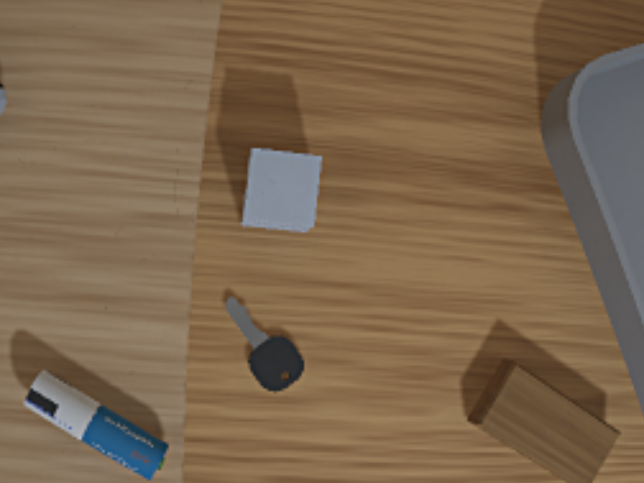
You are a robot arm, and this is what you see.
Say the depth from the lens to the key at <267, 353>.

about 0.338 m

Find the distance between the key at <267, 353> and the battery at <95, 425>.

about 0.082 m

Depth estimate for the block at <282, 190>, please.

about 0.319 m

